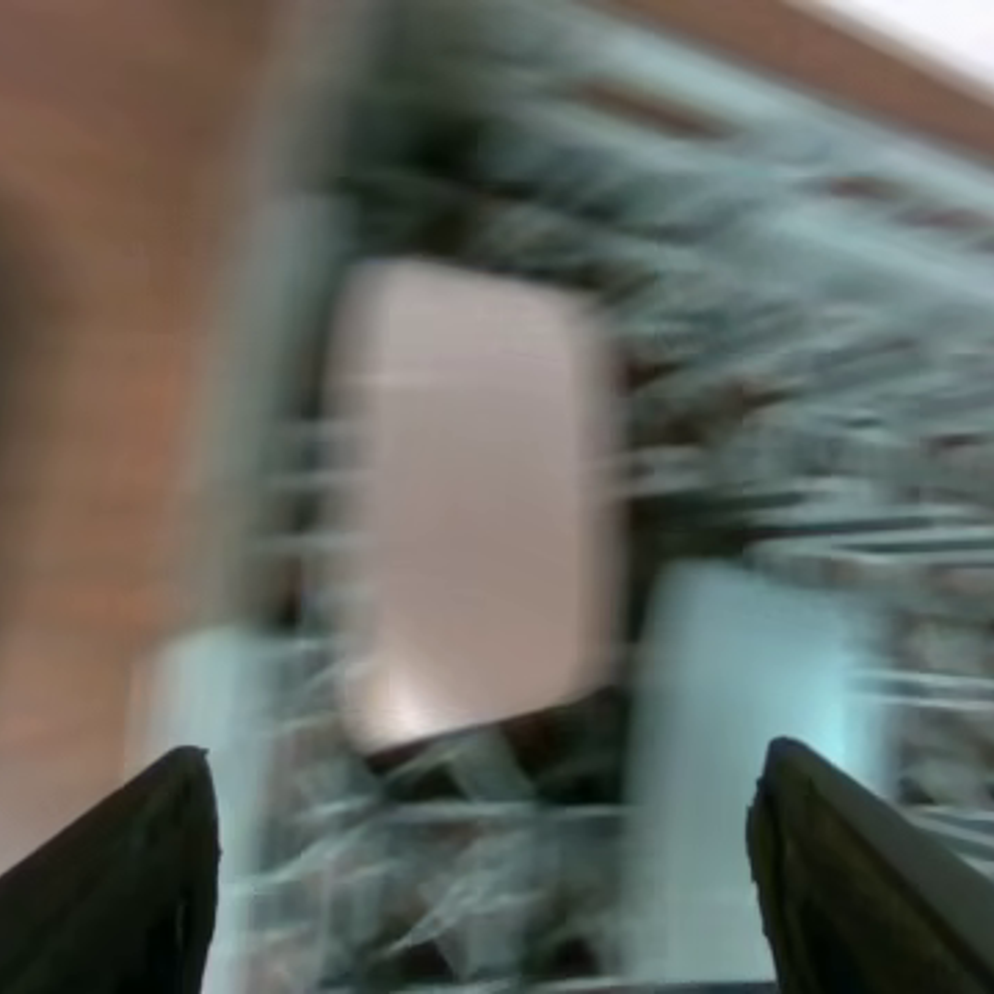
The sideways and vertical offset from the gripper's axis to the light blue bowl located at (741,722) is 0.067 m to the right and 0.074 m down.
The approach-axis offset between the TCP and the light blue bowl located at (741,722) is 0.109 m.
